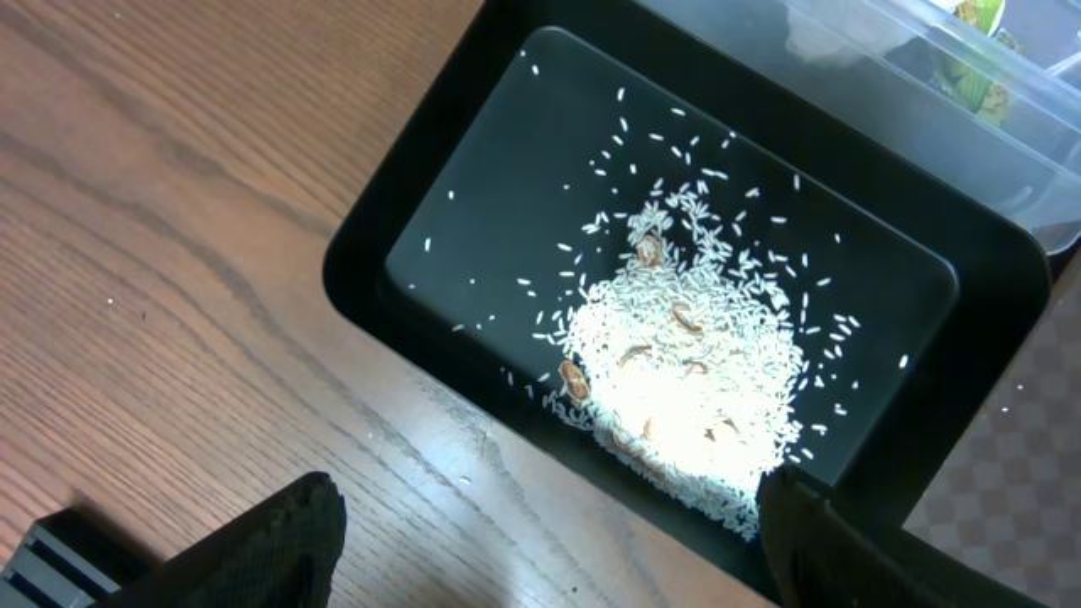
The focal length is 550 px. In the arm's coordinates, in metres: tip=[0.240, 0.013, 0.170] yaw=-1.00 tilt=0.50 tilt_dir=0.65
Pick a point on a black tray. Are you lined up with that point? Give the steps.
Black tray: at (929, 244)
Where the gripper would land: (558, 388)
Error right in the image ≈ 0.178 m
Error up in the image ≈ 0.072 m
Image right, in the arm's axes = (cos(yaw), sin(yaw)) = (cos(-1.00), sin(-1.00)) = (0.540, -0.841)
Image up, in the arm's axes = (-sin(yaw), cos(yaw)) = (0.841, 0.540)
Move = error right * image right + error up * image up = 0.178 * (0.540, -0.841) + 0.072 * (0.841, 0.540) = (0.157, -0.111) m
Goal = tip + move = (0.240, 0.013) + (0.157, -0.111) = (0.397, -0.098) m
Length of the move = sqrt(0.157^2 + (-0.111)^2) = 0.192 m
Lined up (within 0.02 m)? 0.192 >= 0.02, so no
